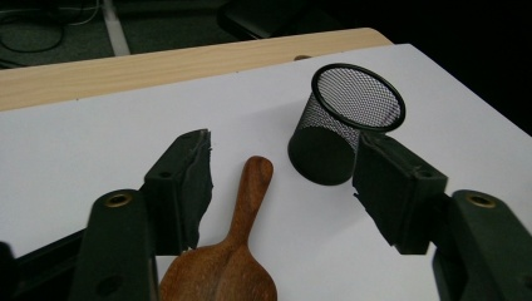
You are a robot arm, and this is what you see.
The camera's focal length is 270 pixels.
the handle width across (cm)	2.1
